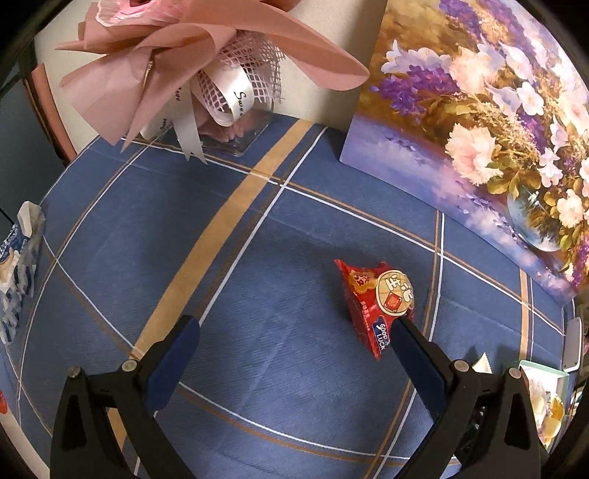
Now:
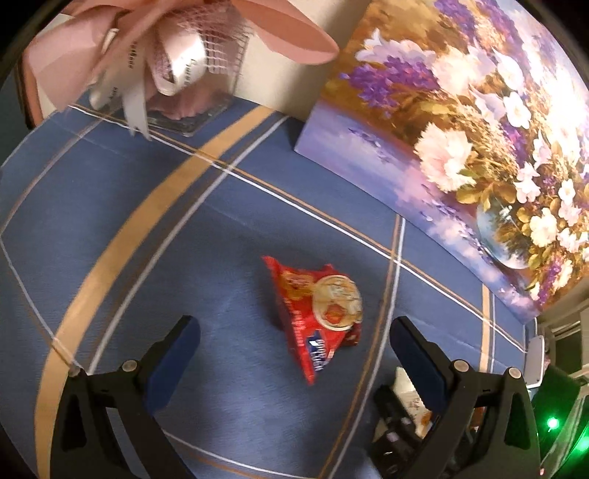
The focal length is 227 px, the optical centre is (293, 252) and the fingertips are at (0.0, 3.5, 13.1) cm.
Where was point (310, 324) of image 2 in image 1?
[375, 311]
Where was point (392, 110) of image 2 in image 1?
[421, 116]
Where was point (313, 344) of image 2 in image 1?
[378, 328]
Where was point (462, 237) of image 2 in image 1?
[496, 226]
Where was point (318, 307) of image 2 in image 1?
[380, 298]
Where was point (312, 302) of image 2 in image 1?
[375, 294]
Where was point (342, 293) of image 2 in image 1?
[397, 285]
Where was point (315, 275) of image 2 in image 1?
[375, 272]
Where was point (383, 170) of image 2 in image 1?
[420, 172]
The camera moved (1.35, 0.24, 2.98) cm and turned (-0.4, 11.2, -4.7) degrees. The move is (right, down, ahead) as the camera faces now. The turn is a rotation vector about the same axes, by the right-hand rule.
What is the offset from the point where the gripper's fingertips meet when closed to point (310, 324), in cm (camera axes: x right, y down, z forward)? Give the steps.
In image 1: (375, 311)
Lens distortion: too large to triangulate
Depth ≈ 11.9 cm
Right of the camera = (x - centre x) × depth / focal length = (310 - 293) × 11.9 / 227 = 0.9 cm
Down from the camera = (y - centre y) × depth / focal length = (324 - 252) × 11.9 / 227 = 3.8 cm
Offset = (right, down, depth) - fingertips = (0.9, 3.8, 11.9) - (0.0, 3.5, 13.1) = (0.9, 0.3, -1.2) cm
Is that point where the fingertips would close? yes
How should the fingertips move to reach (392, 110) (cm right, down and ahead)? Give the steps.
In image 1: (421, 116)
Lens distortion: large, but it mostly cancels out here
With the camera's turn undone = (421, 116) rotated by (0.4, -11.2, 4.7) degrees = (378, 134)
Disparity in y = 134 - 110 = 24 px
Pixels from centre = 134 - 252 = -118 px
Depth = (focal length × move down - pixels from centre × move ahead) / disparity = (227 × 0.24 - (-118) × 2.98) / 24 = (54.48 - (-351.64)) / 24 = 406.12 / 24 = 16.9 cm
Right of the camera ≈ 9.4 cm
Down from the camera ≈ -13.5 cm
Offset = (right, down, depth) - fingertips = (9.4, -13.5, 16.9) - (0.0, 3.5, 13.1) = (9.4, -17.0, 3.8) cm
Is that point where the fingertips would close? no
